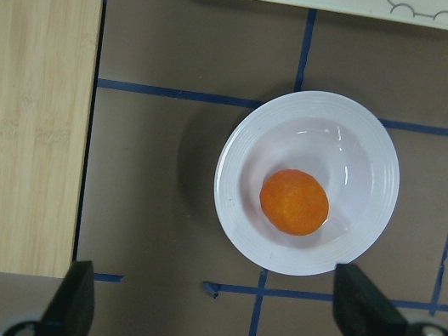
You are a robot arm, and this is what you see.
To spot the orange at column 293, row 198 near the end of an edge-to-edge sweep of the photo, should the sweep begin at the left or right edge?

left

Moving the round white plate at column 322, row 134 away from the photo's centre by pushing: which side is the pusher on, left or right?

left

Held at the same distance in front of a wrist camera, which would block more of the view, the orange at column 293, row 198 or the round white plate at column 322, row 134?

the round white plate

